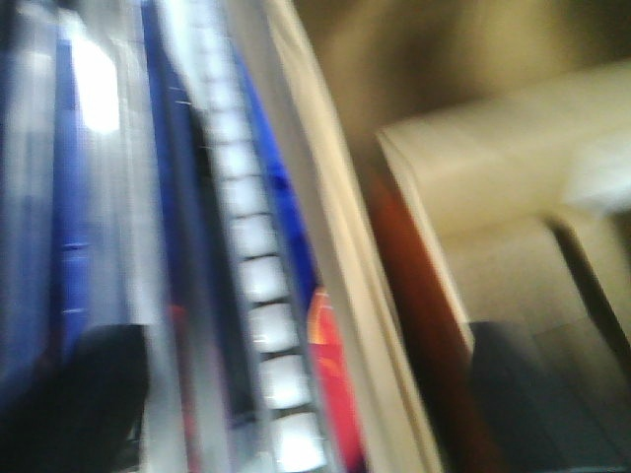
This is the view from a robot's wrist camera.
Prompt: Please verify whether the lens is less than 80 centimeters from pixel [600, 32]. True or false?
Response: true

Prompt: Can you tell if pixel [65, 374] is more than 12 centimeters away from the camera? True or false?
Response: false

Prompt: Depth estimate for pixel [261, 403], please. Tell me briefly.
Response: Estimated at 30.8 centimeters.

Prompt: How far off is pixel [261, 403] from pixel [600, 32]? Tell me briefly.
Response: 36.9 centimeters

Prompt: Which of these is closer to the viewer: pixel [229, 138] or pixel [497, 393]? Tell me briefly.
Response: I'd say pixel [497, 393].

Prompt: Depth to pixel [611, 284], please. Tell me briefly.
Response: It's about 29.7 centimeters away.

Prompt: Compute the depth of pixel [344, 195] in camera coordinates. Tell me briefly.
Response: I'd estimate 15.1 centimeters.

